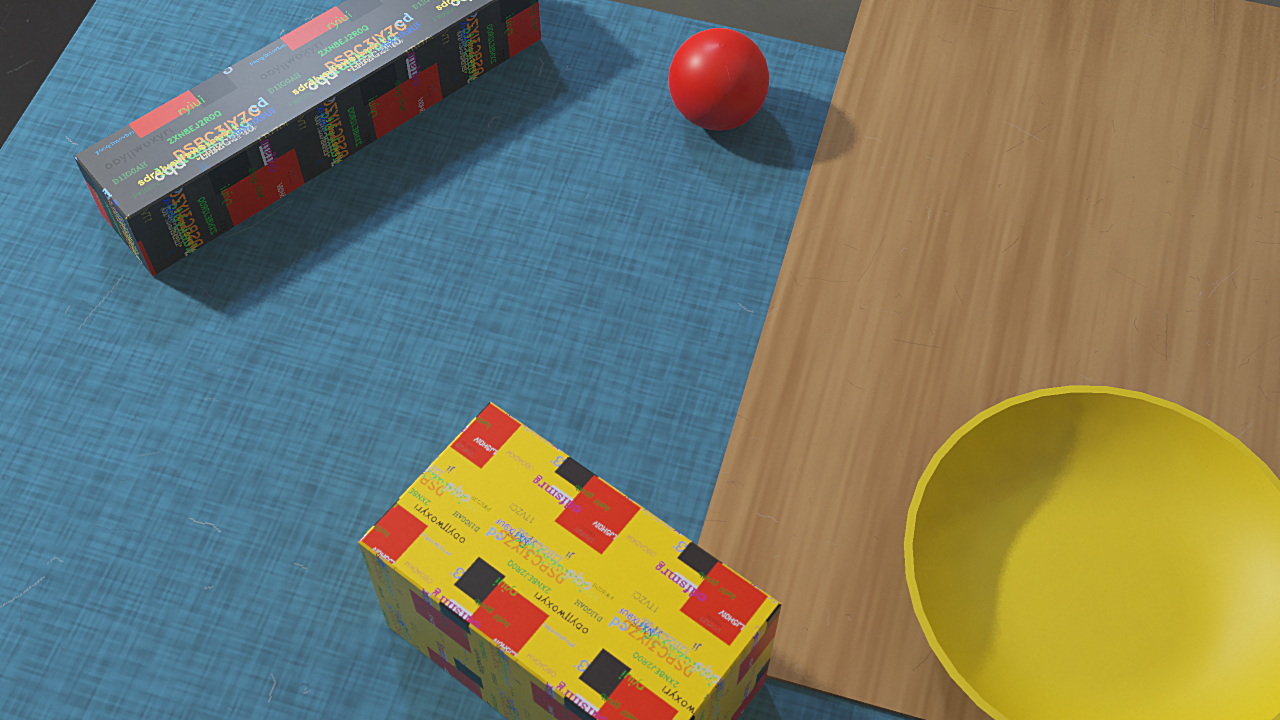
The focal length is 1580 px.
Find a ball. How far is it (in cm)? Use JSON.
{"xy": [718, 79], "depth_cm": 65.5}
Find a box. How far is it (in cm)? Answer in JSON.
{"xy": [563, 589], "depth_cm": 49.9}
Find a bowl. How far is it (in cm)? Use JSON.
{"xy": [1100, 561], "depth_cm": 57.7}
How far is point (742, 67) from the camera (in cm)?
65.7
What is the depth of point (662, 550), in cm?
50.6
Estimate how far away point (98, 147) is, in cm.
63.2
